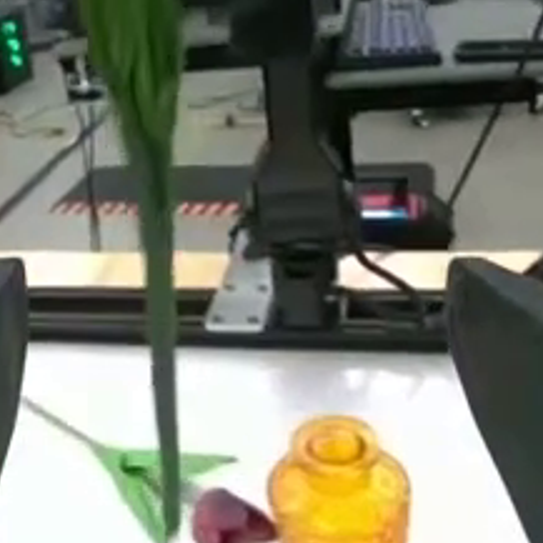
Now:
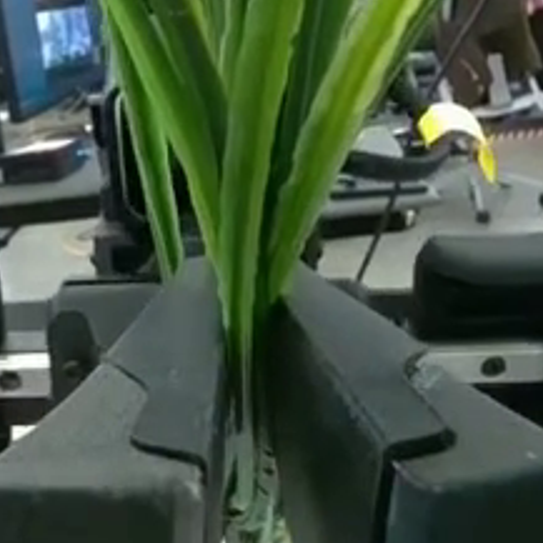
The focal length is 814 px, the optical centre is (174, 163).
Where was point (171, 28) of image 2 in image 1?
moved
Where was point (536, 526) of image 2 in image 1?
on the gripper
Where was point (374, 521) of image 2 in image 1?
on the gripper
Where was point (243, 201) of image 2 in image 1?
moved
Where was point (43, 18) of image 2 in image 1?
out of view
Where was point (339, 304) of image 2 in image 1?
on the gripper
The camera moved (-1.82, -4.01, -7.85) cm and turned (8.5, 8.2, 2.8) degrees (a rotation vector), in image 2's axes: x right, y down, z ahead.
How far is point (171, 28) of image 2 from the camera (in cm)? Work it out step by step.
Same point in image 1: it moved, so can't triangulate
Depth by eye ~ 9.3 cm
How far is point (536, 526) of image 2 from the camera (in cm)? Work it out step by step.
Same point in image 1: it moves with the camera, so can't triangulate
Depth by eye ~ 4.0 cm
